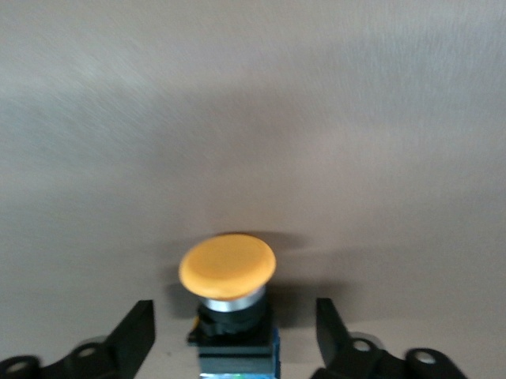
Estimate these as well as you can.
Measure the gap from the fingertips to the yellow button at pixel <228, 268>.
5.1 centimetres
